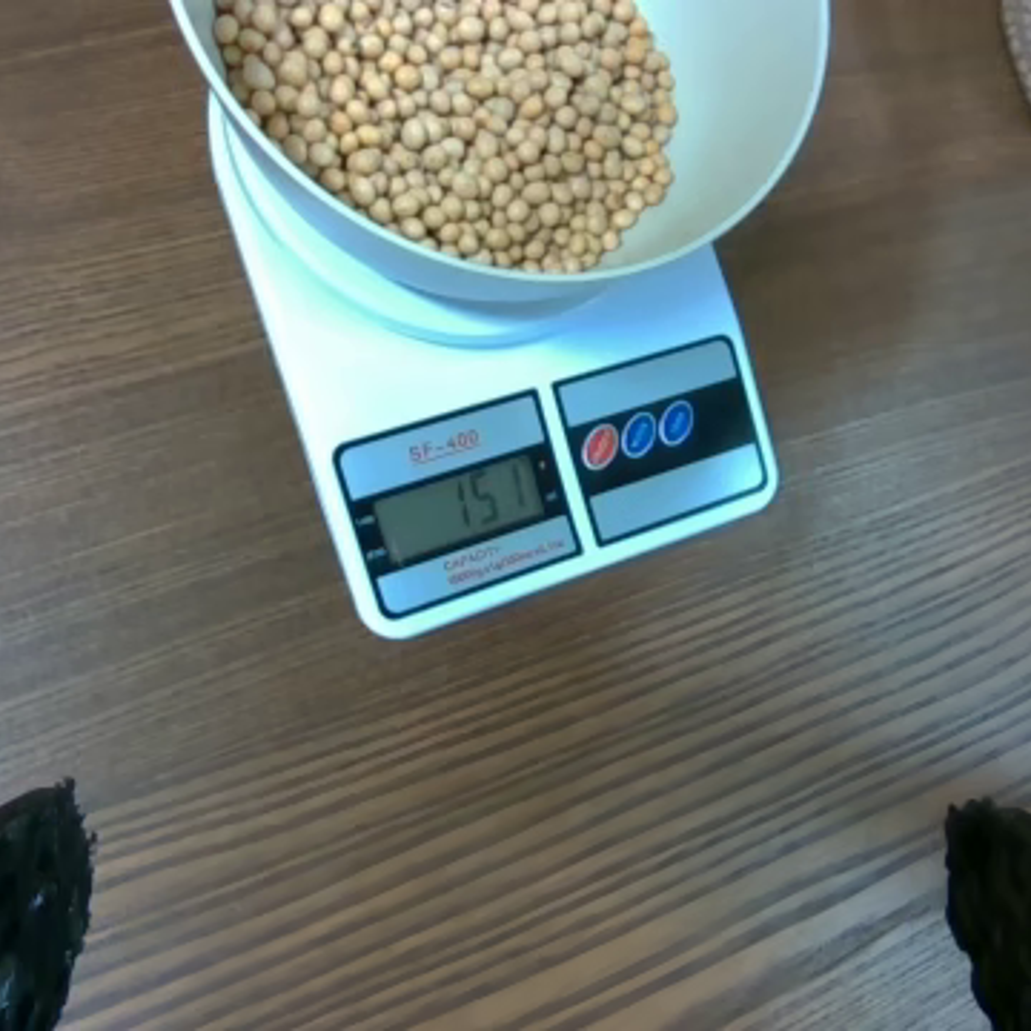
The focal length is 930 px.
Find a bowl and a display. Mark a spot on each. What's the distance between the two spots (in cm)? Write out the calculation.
Bowl: pixel (746, 47), depth ≈ 26.9 cm
Display: pixel (476, 502), depth ≈ 29.2 cm
Gap across the image ≈ 15.4 cm
Depth gap = 29.2 − 26.9 = 2.3 cm
Straight-line distance = √(gap across the image² + depth gap²) = √(15.4² + 2.3²) = 15.6 cm
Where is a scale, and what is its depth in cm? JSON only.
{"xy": [534, 433], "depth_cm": 29.8}
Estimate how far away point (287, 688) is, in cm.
28.7
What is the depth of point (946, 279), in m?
0.374
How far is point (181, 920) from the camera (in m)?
0.272
